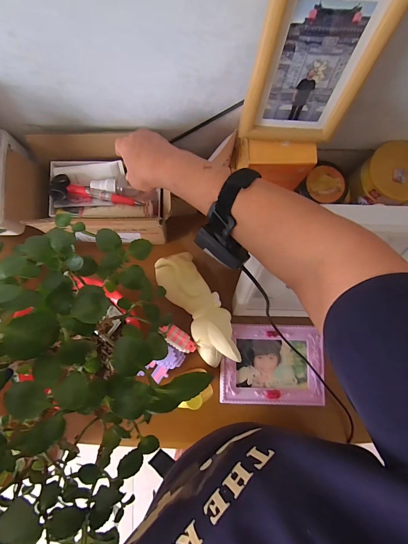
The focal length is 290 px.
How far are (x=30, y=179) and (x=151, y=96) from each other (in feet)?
0.790

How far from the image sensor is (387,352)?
185mm

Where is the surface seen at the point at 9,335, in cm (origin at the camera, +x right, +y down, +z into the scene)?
(-14.5, 4.7, 20.6)

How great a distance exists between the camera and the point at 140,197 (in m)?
0.508

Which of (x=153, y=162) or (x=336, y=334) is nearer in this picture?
(x=336, y=334)

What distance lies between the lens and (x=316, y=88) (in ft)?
1.156

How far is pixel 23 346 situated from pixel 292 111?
1.278 ft

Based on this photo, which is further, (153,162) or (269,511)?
(153,162)

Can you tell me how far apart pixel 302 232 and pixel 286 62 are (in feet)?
0.644

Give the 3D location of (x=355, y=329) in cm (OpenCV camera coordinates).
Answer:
(10.3, 4.0, 20.7)

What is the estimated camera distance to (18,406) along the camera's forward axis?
20.7cm

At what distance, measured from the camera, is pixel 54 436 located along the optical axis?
0.218 metres

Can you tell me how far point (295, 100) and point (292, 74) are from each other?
0.032 m

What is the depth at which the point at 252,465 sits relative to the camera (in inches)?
8.44

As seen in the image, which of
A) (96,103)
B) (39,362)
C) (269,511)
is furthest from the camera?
(96,103)

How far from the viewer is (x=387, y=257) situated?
9.15 inches

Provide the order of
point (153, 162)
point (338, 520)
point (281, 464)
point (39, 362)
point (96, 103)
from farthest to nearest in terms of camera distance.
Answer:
point (96, 103) > point (153, 162) > point (39, 362) > point (281, 464) > point (338, 520)

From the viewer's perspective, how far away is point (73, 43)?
33.3 centimetres

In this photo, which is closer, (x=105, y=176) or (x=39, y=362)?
(x=39, y=362)

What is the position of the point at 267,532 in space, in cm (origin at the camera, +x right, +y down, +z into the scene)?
(3.6, 15.3, 16.8)

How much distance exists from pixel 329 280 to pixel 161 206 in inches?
12.48

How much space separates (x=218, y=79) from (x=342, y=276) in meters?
0.297

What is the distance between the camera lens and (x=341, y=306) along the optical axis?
0.725ft
